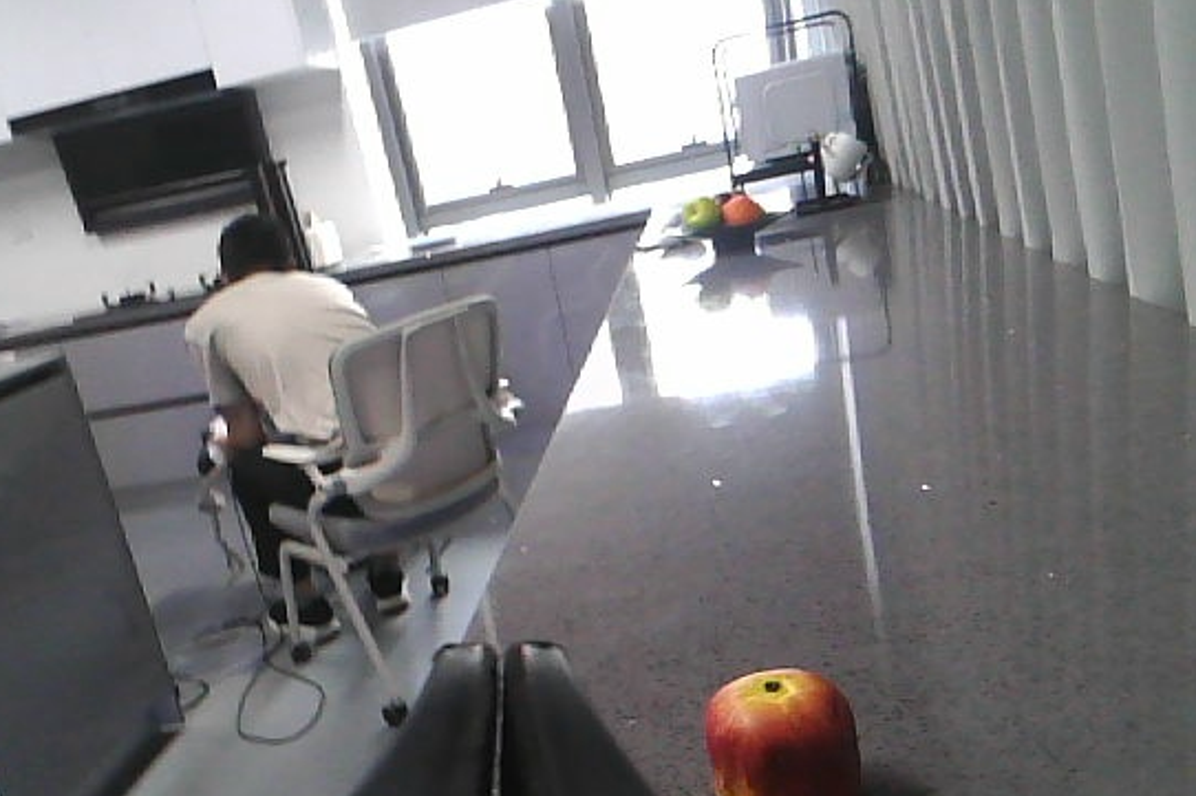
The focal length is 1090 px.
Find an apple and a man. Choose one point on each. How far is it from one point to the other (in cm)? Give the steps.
Apple: pixel (780, 726), depth ≈ 46.7 cm
Man: pixel (265, 336), depth ≈ 245.1 cm
Offset in the image plane ≈ 74.8 cm
Depth offset = 245.1 − 46.7 = 198.4 cm
Total distance = √(offset in the image plane² + depth offset²) = √(74.8² + 198.4²) = 212.0 cm
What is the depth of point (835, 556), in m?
0.76
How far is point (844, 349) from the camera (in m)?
1.30
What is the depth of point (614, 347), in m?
1.61
